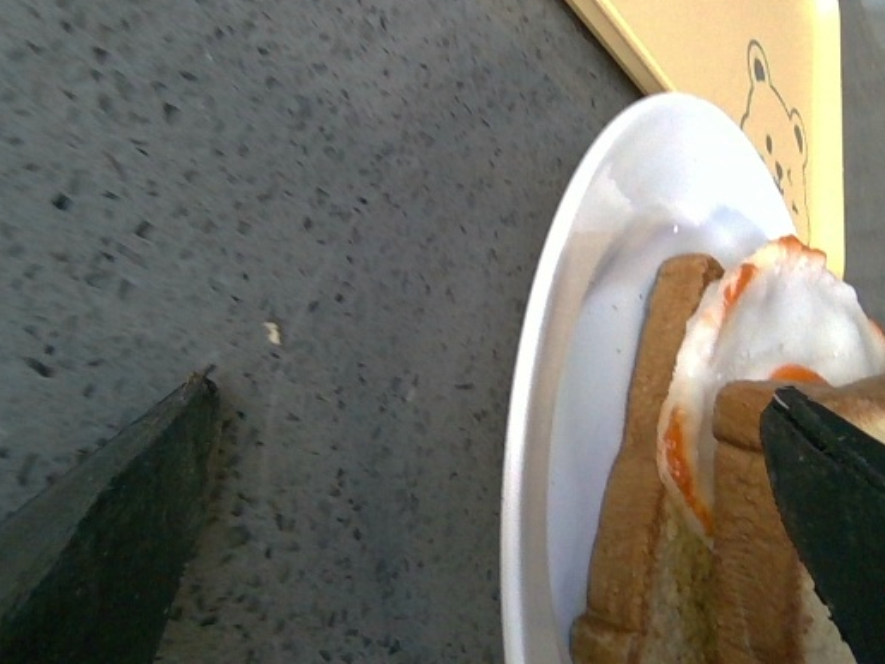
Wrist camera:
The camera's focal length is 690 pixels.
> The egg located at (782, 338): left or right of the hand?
Right, as far as I can tell.
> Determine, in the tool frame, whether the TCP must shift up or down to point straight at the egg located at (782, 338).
Go down.
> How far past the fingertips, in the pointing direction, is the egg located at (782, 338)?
Estimated 74 millimeters.
